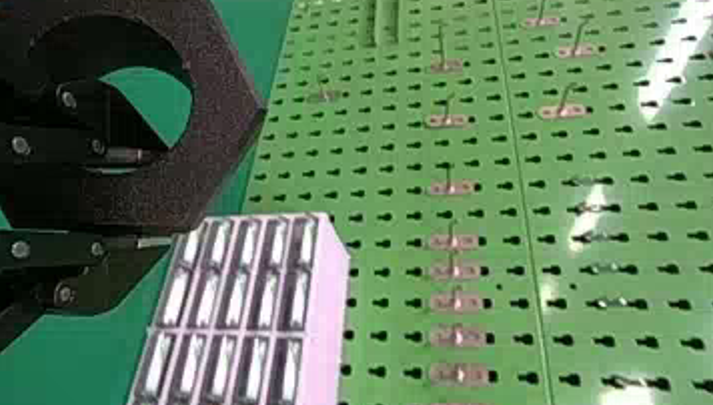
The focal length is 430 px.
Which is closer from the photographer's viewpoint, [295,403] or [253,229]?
[295,403]

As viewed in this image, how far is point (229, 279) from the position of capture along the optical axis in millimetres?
563

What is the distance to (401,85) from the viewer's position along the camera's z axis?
888 millimetres

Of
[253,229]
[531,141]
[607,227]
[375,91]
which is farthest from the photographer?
[375,91]

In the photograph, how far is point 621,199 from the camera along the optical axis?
66.5cm

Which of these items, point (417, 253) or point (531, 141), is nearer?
point (417, 253)

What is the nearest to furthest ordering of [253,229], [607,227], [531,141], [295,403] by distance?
1. [295,403]
2. [253,229]
3. [607,227]
4. [531,141]

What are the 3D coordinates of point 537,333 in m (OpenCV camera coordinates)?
(0.245, 0.178, 0.591)

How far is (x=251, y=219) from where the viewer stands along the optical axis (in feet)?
1.982

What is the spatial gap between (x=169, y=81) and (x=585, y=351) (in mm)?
677

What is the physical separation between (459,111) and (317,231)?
0.411m

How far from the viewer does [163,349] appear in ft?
1.714

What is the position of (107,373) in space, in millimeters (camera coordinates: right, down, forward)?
(-284, 195, 482)

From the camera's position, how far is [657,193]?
65.8 centimetres

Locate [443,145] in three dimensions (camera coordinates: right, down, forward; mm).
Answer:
(162, -107, 812)

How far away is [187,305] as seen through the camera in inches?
21.63

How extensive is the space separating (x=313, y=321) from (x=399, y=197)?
30.3 centimetres

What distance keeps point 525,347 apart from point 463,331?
0.082 meters

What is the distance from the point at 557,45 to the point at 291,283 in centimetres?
70.3

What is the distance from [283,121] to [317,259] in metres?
0.446

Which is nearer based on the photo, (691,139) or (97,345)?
(97,345)

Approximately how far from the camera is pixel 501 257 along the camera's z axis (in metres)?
0.657

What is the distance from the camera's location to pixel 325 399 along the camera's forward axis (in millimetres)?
549
